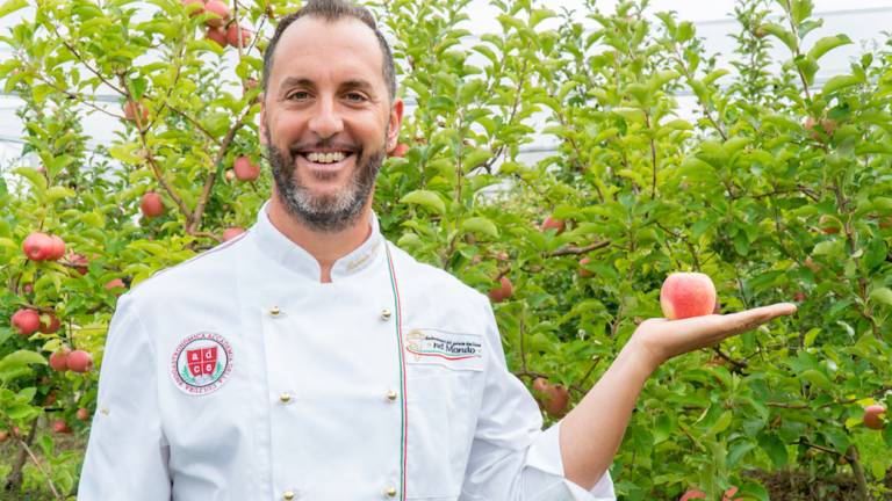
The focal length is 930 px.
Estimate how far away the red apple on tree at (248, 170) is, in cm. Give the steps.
Edges: (233, 168), (260, 168)
True span ≈ 8.5 cm
Apparent span = 260 - 233 = 27 px
Depth = focal length · true span / apparent span = 930 · 8.5 / 27 = 292.8 cm
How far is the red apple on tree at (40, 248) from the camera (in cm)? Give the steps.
Edges: (22, 246), (54, 246)
True span ≈ 8.9 cm
Apparent span = 54 - 22 = 32 px
Depth = focal length · true span / apparent span = 930 · 8.9 / 32 = 258.7 cm
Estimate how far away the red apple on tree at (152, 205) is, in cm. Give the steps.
Edges: (151, 191), (151, 217)
True span ≈ 9.0 cm
Apparent span = 217 - 191 = 26 px
Depth = focal length · true span / apparent span = 930 · 9.0 / 26 = 321.9 cm
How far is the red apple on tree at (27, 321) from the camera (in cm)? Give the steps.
Edges: (11, 321), (40, 321)
True span ≈ 9.1 cm
Apparent span = 40 - 11 = 29 px
Depth = focal length · true span / apparent span = 930 · 9.1 / 29 = 291.8 cm
